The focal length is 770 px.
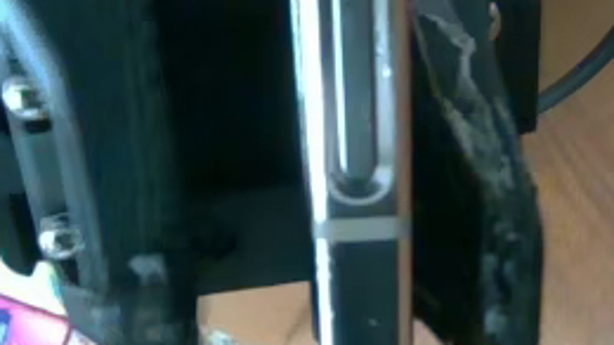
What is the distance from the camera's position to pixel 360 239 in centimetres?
6.1

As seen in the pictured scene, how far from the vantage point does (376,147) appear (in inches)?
2.34

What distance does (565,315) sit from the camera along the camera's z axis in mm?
390

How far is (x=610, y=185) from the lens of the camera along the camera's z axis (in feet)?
1.313

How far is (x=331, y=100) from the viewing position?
59mm

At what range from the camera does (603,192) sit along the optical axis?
402 mm

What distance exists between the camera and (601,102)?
1.447ft

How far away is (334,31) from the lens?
0.057 m
